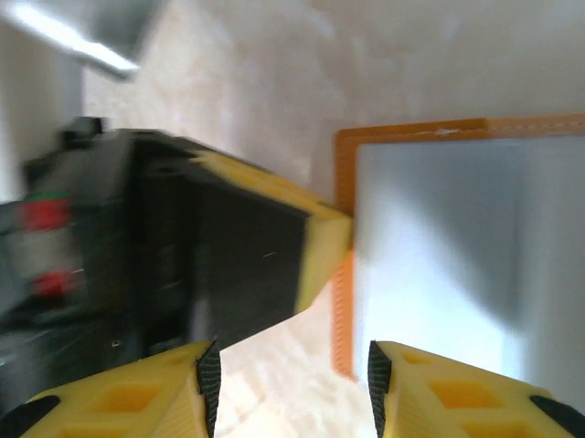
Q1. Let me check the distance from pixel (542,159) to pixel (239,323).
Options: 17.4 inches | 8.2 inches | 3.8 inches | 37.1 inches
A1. 3.8 inches

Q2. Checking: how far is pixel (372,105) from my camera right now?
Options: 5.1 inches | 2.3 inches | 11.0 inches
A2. 5.1 inches

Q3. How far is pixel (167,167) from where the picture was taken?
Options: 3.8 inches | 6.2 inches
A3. 3.8 inches

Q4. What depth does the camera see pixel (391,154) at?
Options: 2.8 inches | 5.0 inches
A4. 5.0 inches

